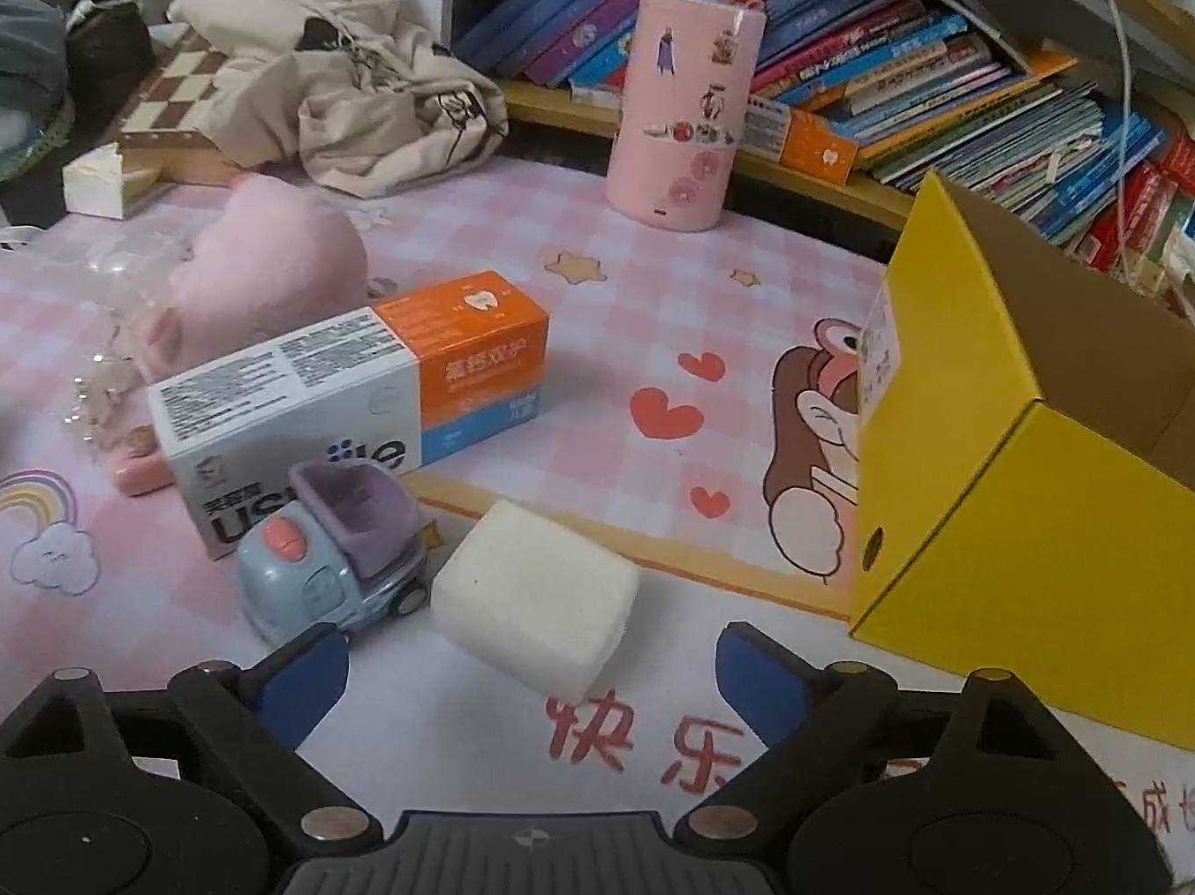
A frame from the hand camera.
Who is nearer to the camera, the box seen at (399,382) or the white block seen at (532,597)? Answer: the white block
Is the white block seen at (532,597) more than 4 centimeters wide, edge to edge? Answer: yes
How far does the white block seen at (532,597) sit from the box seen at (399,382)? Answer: 8.6 centimeters
